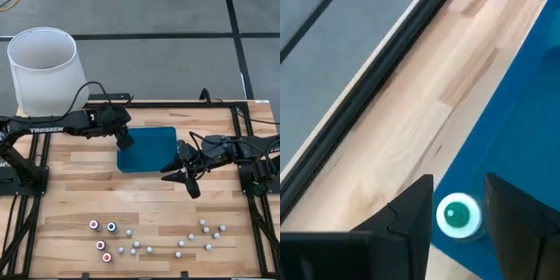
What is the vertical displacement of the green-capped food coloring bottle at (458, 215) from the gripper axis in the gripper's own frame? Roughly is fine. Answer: down: 4 cm
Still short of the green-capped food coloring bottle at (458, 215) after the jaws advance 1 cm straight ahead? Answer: yep
